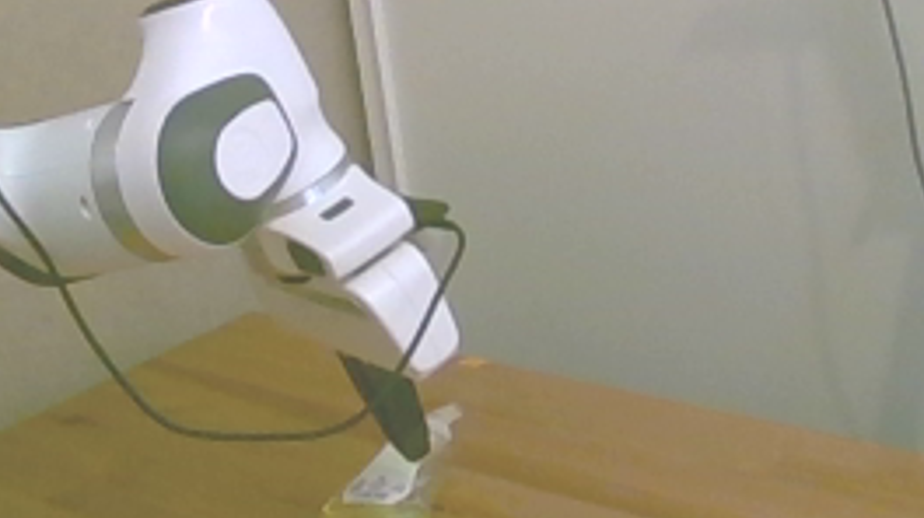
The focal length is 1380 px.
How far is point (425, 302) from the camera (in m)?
0.816
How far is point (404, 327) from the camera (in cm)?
80.9
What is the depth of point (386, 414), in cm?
91.6
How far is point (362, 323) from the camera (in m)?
0.843
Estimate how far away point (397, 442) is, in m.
0.929
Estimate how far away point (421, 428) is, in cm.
92.8
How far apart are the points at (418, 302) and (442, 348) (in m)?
0.033
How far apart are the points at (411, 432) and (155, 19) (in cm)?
32.6
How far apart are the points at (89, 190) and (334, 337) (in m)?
0.213
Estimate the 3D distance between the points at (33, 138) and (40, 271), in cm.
7.7
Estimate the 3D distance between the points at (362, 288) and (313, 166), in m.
0.083
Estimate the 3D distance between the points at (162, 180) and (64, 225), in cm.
7.7
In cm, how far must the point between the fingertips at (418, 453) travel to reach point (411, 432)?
2.6
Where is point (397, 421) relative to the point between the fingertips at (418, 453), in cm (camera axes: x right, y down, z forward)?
-1.3, -2.7, -2.9
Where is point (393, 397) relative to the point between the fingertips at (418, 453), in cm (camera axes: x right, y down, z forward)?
-1.5, -4.4, -3.6
